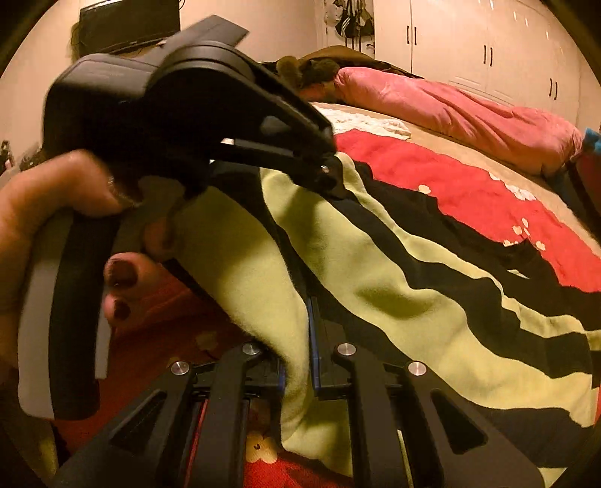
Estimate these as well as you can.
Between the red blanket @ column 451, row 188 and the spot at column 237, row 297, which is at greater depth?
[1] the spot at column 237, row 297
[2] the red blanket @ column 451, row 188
[2]
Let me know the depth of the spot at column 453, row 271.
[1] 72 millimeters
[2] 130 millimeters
[2]
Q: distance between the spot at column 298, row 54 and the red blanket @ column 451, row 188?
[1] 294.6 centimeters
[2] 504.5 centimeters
[1]
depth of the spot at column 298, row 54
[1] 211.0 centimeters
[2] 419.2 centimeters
[1]
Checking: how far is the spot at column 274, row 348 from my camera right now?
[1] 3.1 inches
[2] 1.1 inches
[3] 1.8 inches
[1]
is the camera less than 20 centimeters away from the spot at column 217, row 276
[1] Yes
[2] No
[1]
